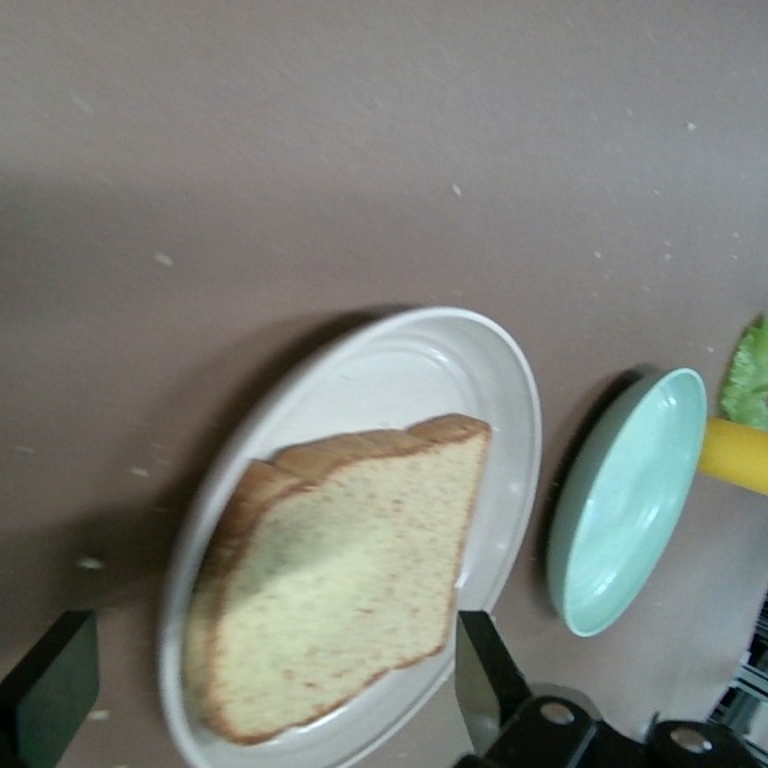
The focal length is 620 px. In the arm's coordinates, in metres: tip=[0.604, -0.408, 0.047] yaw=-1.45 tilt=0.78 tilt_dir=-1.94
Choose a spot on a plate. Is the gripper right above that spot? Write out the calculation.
Plate: pixel (504, 370)
Where the gripper would land: (212, 565)
Offset right in the image ≈ 0.154 m
Offset up in the image ≈ 0.018 m
Image right, in the arm's axes = (cos(yaw), sin(yaw)) = (cos(-1.45), sin(-1.45)) = (0.121, -0.993)
Image up, in the arm's axes = (-sin(yaw), cos(yaw)) = (0.993, 0.121)
Move = offset right × image right + offset up × image up = 0.154 × (0.121, -0.993) + 0.018 × (0.993, 0.121) = (0.037, -0.151) m
New position = tip + move = (0.604, -0.408) + (0.037, -0.151) = (0.641, -0.559) m
Distance to move = √(0.037² + (-0.151)²) = 0.155 m
Lined up (within 0.02 m)? 0.155 ≥ 0.02, so no
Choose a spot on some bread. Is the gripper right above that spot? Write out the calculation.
Bread: pixel (344, 576)
Where the gripper would land: (212, 565)
Offset right in the image ≈ 0.050 m
Offset up in the image ≈ -0.031 m
Image right, in the arm's axes = (cos(yaw), sin(yaw)) = (cos(-1.45), sin(-1.45)) = (0.121, -0.993)
Image up, in the arm's axes = (-sin(yaw), cos(yaw)) = (0.993, 0.121)
Move = offset right × image right + offset up × image up = 0.050 × (0.121, -0.993) + (-0.031) × (0.993, 0.121) = (-0.025, -0.053) m
New position = tip + move = (0.604, -0.408) + (-0.025, -0.053) = (0.579, -0.461) m
Distance to move = √((-0.025)² + (-0.053)²) = 0.059 m
Lined up (within 0.02 m)? 0.059 ≥ 0.02, so no
